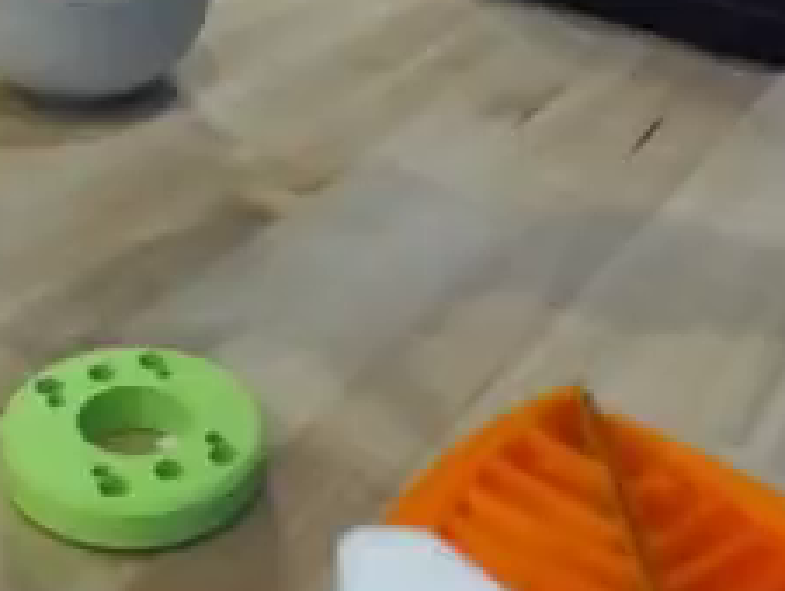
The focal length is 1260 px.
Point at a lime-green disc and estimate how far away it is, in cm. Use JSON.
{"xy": [130, 429], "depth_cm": 44.2}
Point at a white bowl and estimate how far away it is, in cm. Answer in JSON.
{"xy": [67, 43], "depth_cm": 61.3}
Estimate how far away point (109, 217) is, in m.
0.57
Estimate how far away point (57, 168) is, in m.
0.61
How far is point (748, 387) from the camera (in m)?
0.50
